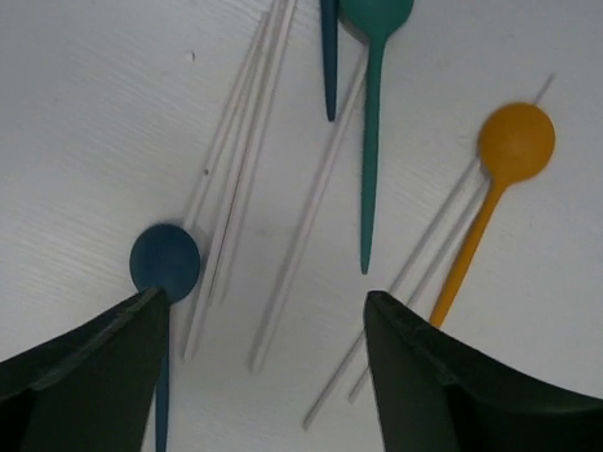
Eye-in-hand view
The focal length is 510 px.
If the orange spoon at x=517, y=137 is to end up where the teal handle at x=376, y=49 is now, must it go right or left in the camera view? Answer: left
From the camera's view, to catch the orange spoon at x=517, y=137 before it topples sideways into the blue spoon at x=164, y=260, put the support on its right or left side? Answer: left
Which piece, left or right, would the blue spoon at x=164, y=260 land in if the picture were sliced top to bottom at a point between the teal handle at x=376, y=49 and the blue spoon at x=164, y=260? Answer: left
